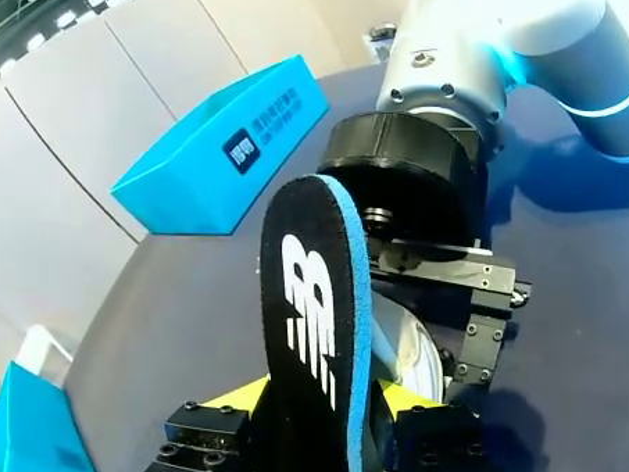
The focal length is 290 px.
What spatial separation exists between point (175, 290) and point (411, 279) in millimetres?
346

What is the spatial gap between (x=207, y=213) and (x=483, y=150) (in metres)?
0.341

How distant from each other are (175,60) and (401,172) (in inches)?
88.05

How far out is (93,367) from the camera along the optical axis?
14.43 inches

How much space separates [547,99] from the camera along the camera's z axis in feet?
1.037

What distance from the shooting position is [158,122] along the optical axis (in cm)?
161.6

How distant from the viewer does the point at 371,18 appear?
1796 mm

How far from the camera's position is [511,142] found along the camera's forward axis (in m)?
0.287

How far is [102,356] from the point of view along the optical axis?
0.374 m

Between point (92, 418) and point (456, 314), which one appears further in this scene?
point (92, 418)

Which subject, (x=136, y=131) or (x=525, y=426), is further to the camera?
(x=136, y=131)

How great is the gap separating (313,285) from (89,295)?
1695mm

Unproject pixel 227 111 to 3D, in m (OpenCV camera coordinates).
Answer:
(-0.126, -0.182, 0.386)

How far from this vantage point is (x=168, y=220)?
18.46 inches

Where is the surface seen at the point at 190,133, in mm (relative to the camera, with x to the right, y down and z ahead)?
(-299, -254, 641)

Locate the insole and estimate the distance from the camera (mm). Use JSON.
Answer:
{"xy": [311, 374], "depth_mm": 88}

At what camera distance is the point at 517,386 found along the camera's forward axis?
13.6 centimetres
